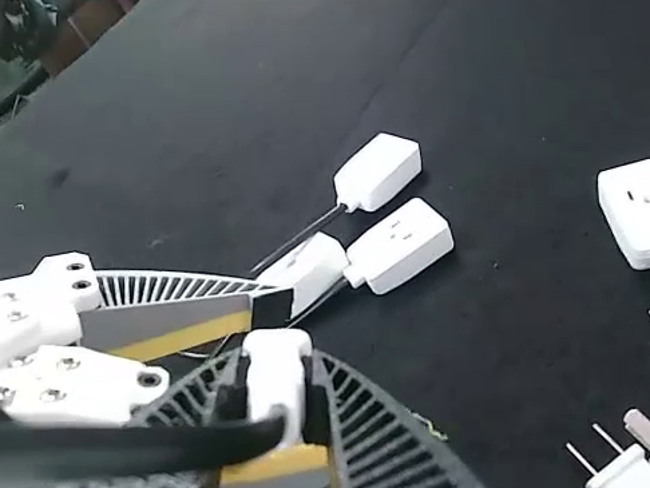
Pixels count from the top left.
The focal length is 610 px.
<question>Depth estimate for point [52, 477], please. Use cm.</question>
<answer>Roughly 7.7cm</answer>
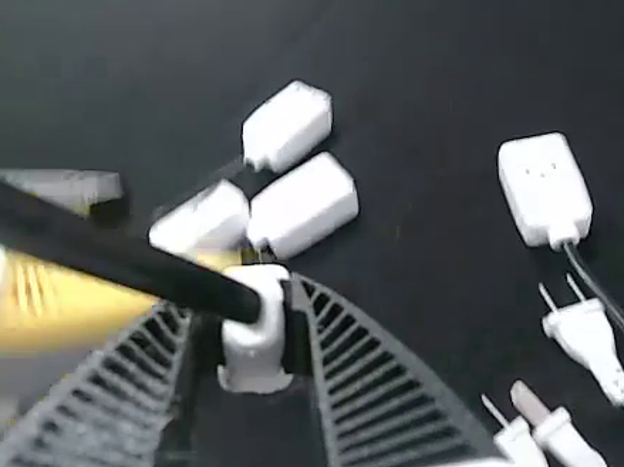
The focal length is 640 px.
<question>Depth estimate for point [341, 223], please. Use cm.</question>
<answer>Roughly 32.6cm</answer>
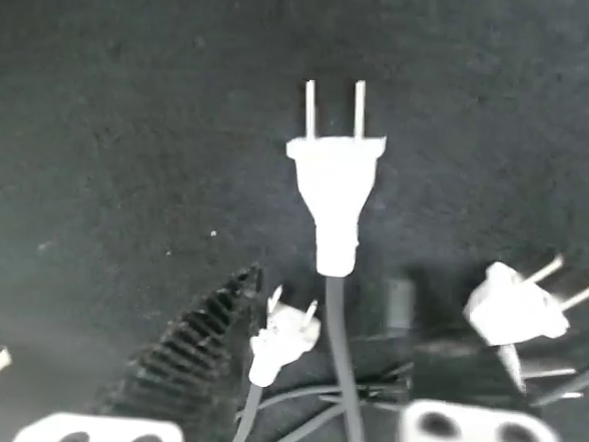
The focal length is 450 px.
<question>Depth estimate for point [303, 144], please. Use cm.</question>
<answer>Roughly 12.5cm</answer>
